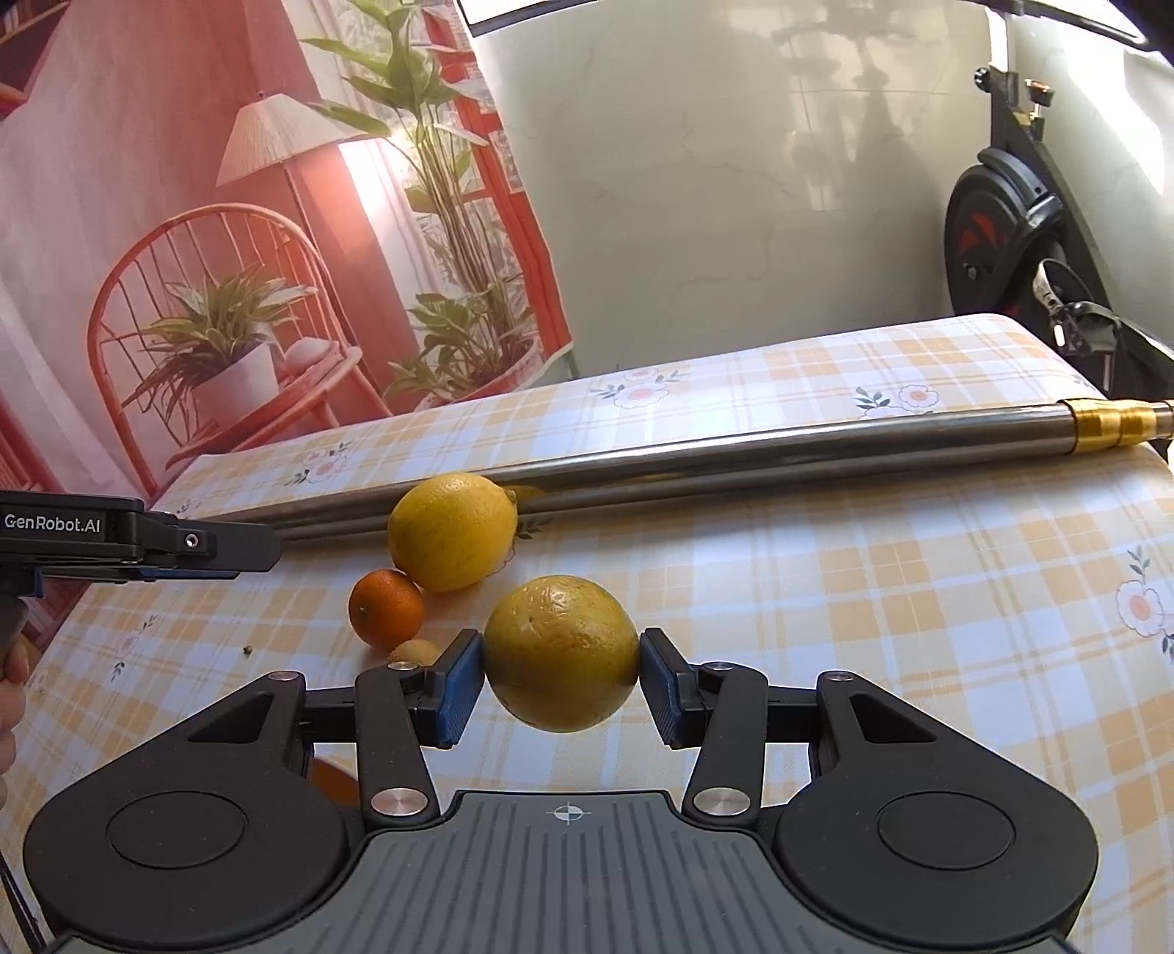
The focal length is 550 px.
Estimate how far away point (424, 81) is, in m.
0.763
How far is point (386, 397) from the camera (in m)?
0.923
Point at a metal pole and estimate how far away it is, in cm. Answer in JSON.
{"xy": [734, 458], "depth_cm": 25.2}
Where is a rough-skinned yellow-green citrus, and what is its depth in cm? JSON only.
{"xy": [560, 652], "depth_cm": 11.9}
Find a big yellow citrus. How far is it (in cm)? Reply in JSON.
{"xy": [453, 529], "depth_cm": 24.5}
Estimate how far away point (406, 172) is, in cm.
81.0
